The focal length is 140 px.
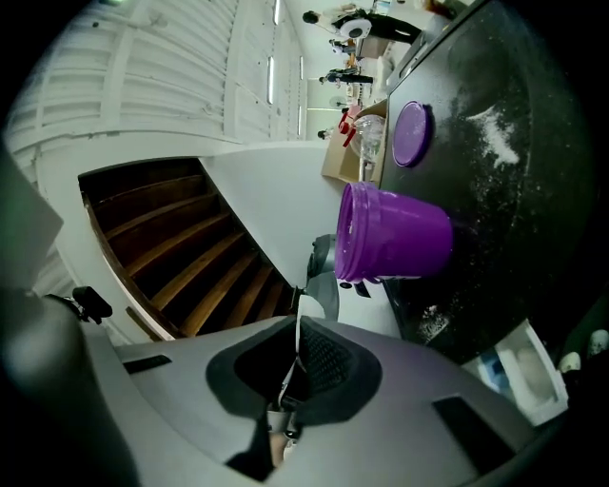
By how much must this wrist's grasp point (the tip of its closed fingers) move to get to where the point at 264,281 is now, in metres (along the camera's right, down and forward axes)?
(-0.404, 0.329, 1.432)

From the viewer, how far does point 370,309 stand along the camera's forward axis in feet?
1.46

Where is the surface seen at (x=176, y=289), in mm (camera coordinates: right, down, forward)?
(-843, 291, 769)

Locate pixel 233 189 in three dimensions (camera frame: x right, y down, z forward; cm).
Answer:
(-74.8, -63.1, 144.3)

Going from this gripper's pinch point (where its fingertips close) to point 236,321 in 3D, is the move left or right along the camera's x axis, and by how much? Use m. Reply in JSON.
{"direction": "left", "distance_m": 0.542}

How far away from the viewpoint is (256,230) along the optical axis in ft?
5.33

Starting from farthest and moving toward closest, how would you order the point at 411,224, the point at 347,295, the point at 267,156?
the point at 267,156 > the point at 347,295 > the point at 411,224

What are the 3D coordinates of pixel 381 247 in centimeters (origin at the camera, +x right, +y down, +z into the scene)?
(9.7, 0.1, 16.1)

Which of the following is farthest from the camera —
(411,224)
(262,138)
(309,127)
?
(309,127)

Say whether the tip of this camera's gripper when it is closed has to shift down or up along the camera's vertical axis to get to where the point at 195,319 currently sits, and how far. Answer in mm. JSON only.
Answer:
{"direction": "down", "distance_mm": 462}

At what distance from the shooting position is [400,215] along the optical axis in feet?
0.52

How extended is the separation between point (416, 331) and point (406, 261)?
15.2 cm

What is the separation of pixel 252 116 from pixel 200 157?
1.82 metres

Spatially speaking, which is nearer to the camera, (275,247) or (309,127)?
(275,247)

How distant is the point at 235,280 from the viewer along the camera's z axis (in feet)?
4.02

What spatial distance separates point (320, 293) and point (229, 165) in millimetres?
1589

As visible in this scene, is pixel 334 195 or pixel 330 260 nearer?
pixel 330 260

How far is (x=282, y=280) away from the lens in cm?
183.7

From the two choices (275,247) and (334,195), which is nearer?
(334,195)

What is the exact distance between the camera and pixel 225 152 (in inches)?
52.32

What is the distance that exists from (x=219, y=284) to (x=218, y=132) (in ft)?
6.73

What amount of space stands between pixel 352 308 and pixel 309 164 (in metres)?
1.31

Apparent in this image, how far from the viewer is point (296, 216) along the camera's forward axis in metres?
1.51

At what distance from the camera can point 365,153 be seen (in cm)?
72.6

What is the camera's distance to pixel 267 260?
174.1 centimetres

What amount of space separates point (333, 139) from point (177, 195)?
153.2 cm

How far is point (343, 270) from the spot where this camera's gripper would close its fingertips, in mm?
114
